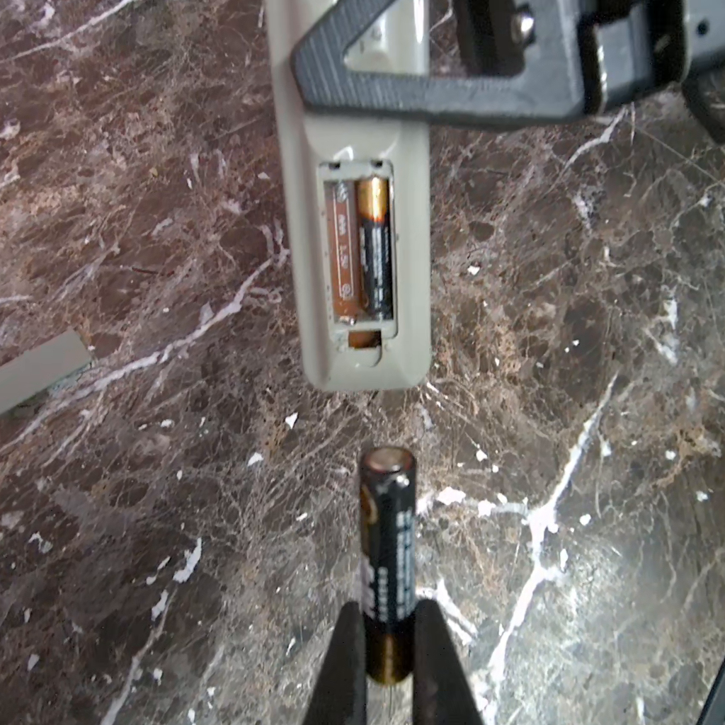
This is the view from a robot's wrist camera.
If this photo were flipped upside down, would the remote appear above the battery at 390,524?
No

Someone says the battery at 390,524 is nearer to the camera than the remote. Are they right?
Yes

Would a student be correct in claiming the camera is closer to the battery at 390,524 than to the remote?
Yes

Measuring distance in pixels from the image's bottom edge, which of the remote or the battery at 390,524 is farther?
The remote

